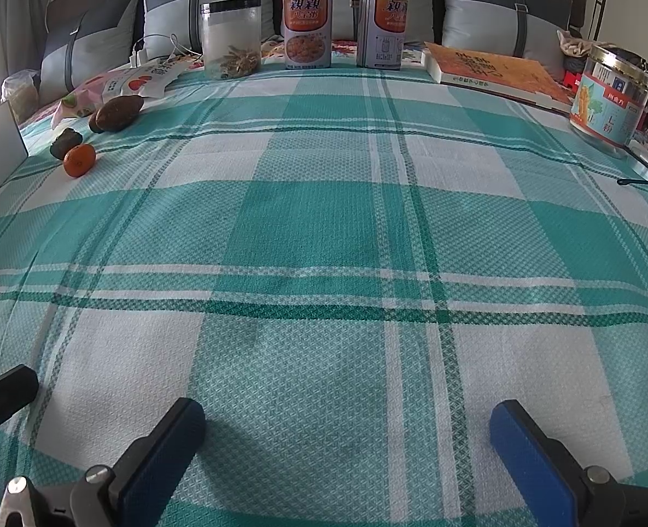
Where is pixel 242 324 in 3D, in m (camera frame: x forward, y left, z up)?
(0.131, 0.033, -0.024)

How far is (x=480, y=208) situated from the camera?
0.601 ft

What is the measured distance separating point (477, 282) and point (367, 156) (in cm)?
12.0

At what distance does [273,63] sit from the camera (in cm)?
44.1

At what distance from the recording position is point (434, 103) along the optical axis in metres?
0.310

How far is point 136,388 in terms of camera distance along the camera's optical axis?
111 mm

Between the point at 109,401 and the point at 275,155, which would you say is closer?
the point at 109,401

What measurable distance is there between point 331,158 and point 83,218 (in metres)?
0.177

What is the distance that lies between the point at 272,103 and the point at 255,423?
293 millimetres

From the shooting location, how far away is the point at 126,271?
15.5 cm

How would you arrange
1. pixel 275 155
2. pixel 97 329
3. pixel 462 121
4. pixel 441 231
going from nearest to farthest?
1. pixel 97 329
2. pixel 441 231
3. pixel 275 155
4. pixel 462 121

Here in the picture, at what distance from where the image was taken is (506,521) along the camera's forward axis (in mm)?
72

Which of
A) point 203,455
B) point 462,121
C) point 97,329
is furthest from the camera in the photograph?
point 462,121

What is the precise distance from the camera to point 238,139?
0.811 feet

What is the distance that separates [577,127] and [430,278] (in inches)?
14.09

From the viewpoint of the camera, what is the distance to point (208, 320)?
13.2 centimetres

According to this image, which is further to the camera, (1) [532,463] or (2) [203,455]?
(2) [203,455]

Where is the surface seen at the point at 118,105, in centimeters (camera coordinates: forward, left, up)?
(28.9, 22.3, 17.8)

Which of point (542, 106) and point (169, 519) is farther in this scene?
point (542, 106)

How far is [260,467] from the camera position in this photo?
0.092 meters

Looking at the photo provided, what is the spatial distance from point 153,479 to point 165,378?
0.052 meters

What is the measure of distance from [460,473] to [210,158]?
0.782 feet

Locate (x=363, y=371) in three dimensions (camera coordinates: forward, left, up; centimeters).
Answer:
(11.6, -1.4, -3.9)
